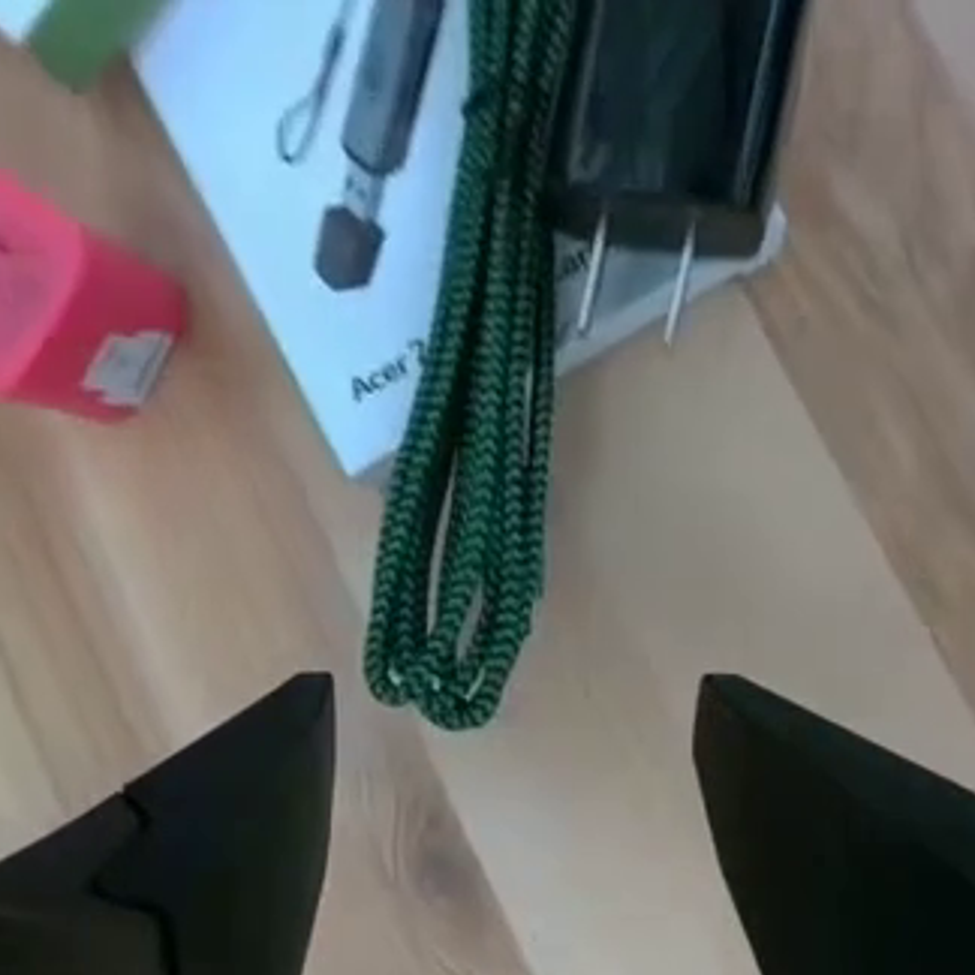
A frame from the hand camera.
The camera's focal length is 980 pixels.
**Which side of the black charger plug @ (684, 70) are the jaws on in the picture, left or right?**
left

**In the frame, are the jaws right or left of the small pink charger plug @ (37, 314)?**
right

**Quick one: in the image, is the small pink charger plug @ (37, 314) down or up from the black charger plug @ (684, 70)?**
down

